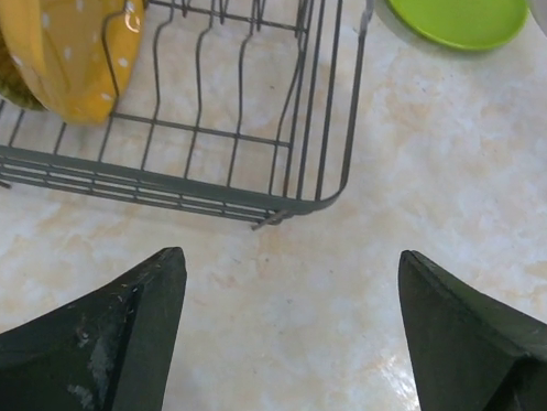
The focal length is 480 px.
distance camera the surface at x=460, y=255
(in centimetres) Approximately 36.7 cm.
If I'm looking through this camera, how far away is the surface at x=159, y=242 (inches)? That's 13.3 in.
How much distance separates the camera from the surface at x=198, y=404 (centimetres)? Somewhere near 30.5 cm.
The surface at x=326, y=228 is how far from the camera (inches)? Around 14.2 in.
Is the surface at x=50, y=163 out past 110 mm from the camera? yes
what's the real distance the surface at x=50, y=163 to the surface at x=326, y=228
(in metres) About 0.198 m.
